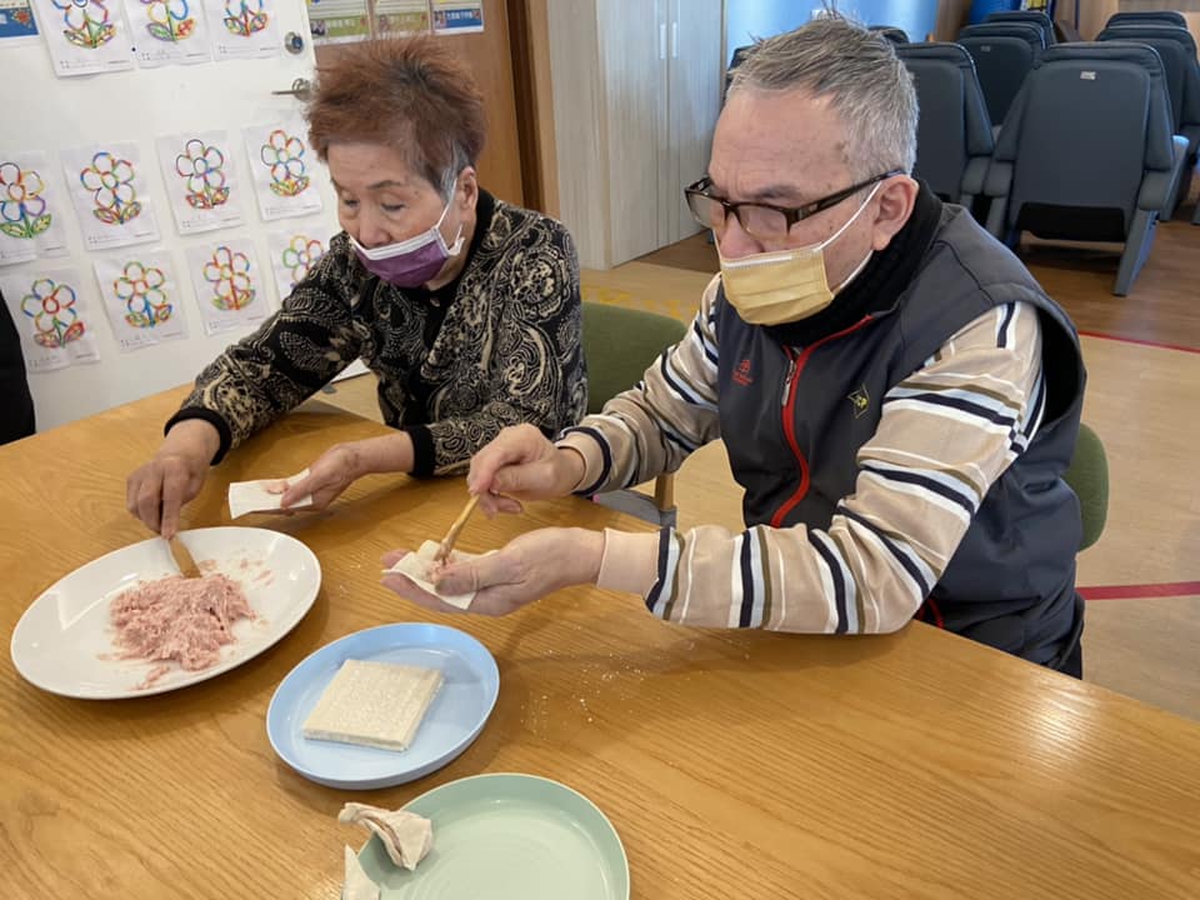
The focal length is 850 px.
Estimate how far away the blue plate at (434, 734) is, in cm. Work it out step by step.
Edges: (267, 738), (499, 672)
True size ≈ 23.6 cm
Apparent size = √((499 − 267)² + (738 − 672)²) = 241 px
Depth = focal length × true size / apparent size = 850 × 23.6 / 241 = 83.2 cm
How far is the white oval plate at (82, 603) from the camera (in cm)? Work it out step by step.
Edges: (11, 658), (321, 568)
True size ≈ 37.7 cm
Apparent size = √((321 − 11)² + (658 − 568)²) = 323 px
Depth = focal length × true size / apparent size = 850 × 37.7 / 323 = 99.2 cm
